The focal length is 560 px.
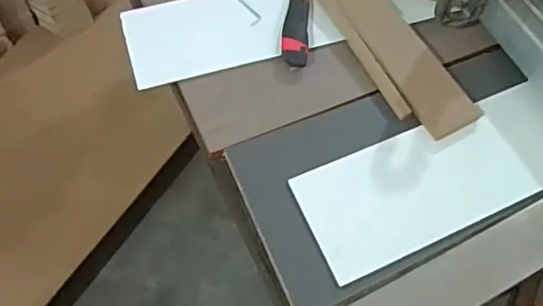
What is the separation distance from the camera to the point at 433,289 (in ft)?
2.099

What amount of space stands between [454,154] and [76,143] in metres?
1.228

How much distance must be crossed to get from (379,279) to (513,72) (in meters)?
0.398

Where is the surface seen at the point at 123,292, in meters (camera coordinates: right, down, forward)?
(-0.392, 0.370, 1.537)

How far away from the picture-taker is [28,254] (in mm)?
1630

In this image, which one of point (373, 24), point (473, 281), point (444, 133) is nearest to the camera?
point (473, 281)

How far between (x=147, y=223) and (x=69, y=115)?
0.400 meters

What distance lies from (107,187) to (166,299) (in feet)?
1.227

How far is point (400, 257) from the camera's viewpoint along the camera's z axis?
0.672 m

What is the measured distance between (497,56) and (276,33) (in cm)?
34.0

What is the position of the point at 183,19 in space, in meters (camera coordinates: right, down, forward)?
(-0.130, -0.201, 0.838)

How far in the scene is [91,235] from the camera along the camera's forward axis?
5.492 ft

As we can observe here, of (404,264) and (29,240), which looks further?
(29,240)

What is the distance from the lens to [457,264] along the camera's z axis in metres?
0.641

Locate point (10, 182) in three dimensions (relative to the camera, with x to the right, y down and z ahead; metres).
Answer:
(-0.744, 0.080, 1.656)

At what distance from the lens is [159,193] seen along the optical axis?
1.593 metres

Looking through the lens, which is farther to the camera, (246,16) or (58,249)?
(58,249)

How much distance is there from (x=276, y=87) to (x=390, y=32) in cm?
19.2

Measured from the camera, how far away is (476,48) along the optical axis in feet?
2.716

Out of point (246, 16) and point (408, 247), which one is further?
point (246, 16)

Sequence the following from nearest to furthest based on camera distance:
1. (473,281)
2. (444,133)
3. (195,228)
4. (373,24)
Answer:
(473,281)
(444,133)
(373,24)
(195,228)

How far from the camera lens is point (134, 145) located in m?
1.666

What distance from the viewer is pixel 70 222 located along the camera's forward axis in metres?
1.662
